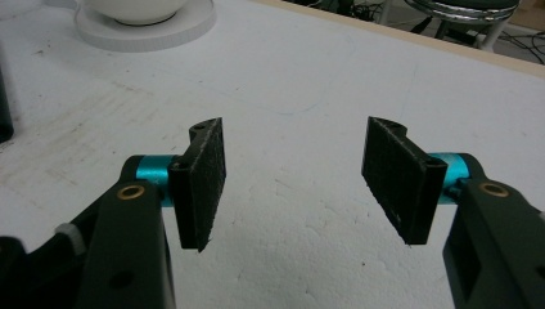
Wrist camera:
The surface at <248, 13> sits 37.7 cm from the camera.
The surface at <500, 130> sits 23.3 cm from the camera.
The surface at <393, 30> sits 35.7 cm from the camera.
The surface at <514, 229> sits 6.1 cm from the camera.
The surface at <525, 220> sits 6.3 cm from the camera.
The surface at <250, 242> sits 16.5 cm from the camera.
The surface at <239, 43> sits 32.4 cm from the camera.
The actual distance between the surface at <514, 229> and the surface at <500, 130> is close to 22.5 cm.
